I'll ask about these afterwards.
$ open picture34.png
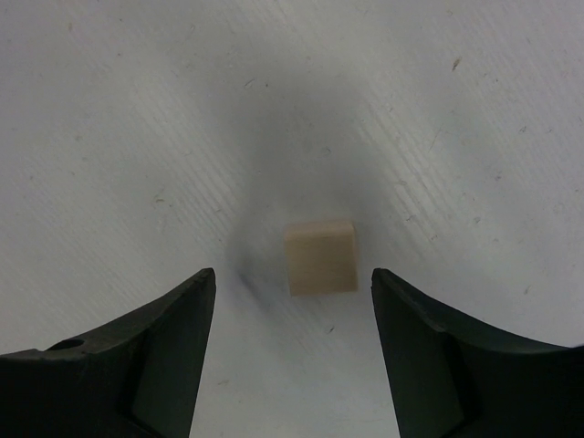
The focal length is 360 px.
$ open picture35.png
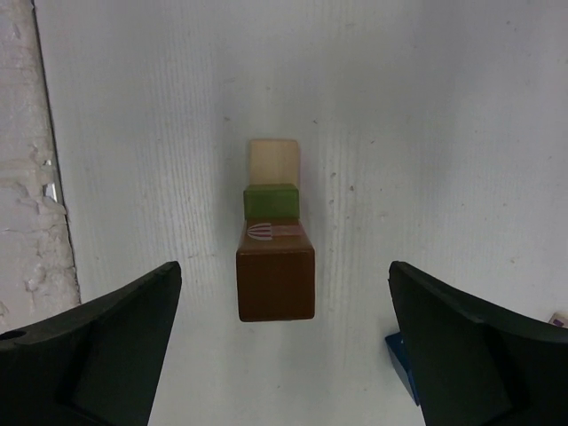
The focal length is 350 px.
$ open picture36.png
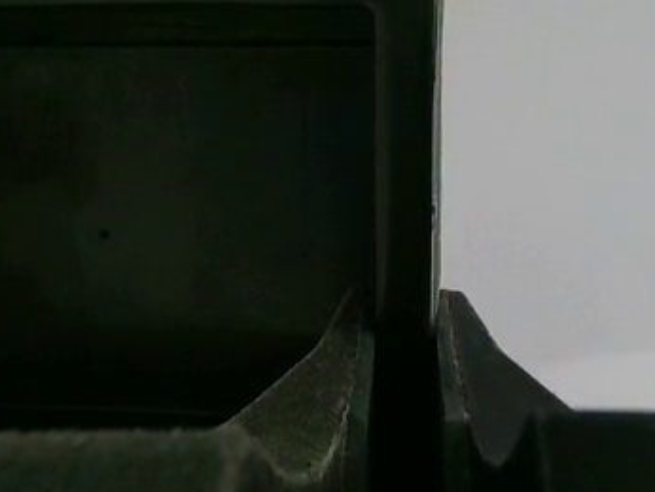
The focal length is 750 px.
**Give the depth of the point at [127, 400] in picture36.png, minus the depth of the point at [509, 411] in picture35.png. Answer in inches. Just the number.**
5.1

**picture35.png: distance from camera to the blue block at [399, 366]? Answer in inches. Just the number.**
9.5

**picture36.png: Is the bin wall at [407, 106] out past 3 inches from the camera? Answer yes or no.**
yes

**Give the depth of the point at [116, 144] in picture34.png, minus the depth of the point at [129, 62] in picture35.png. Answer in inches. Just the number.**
-1.9

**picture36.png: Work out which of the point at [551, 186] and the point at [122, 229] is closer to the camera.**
point at [122, 229]

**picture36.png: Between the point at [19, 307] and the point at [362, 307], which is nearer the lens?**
point at [362, 307]

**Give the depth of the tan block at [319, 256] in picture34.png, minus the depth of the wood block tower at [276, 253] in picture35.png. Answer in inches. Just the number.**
1.0

